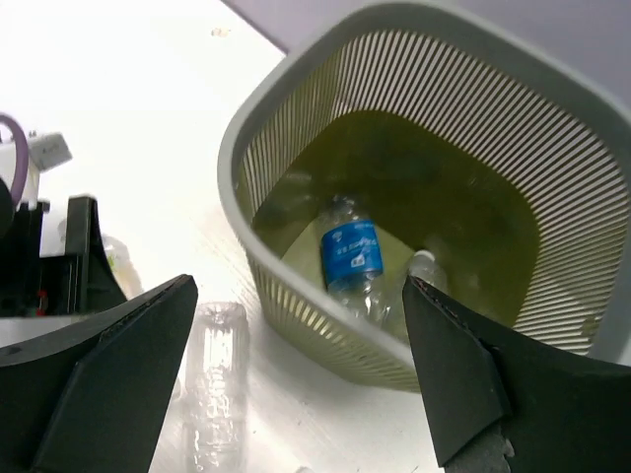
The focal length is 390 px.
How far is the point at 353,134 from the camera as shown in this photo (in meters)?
0.388

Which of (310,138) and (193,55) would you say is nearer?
(310,138)

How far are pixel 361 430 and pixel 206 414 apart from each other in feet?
0.579

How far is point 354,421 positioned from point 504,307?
0.726 feet

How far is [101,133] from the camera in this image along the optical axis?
0.540 meters

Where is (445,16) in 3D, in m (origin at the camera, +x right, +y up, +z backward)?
(0.093, 0.163, -0.276)

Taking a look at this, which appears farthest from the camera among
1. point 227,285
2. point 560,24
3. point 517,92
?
point 227,285

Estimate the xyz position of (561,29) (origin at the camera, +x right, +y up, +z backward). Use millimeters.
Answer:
(227, 197, -352)

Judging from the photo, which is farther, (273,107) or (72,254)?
(72,254)

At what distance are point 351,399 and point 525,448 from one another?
413mm

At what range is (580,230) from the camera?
0.294 metres

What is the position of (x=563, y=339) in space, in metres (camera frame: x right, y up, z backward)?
(0.154, -0.061, -0.238)

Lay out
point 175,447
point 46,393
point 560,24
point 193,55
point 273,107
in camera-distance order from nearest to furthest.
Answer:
1. point 46,393
2. point 273,107
3. point 560,24
4. point 175,447
5. point 193,55

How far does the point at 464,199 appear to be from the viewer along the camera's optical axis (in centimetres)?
40.4

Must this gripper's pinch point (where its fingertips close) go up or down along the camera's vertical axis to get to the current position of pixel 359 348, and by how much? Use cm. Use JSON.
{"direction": "down", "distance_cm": 4.5}

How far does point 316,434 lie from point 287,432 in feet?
0.110

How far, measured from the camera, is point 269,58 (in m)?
0.634

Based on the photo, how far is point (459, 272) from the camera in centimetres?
46.0

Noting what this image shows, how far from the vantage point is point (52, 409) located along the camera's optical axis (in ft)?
0.228

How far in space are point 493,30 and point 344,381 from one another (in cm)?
38.0

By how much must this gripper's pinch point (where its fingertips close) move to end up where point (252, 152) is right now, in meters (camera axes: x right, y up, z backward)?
(-0.033, 0.073, -0.090)

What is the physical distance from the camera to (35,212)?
30.5 cm

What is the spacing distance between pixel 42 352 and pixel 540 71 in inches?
13.06

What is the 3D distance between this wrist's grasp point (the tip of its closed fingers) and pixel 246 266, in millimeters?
357

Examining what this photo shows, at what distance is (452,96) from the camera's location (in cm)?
32.5

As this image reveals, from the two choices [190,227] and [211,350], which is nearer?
[211,350]

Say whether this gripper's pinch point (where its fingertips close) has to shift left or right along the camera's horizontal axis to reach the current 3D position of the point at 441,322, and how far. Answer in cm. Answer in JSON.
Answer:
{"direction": "right", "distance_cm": 4.1}
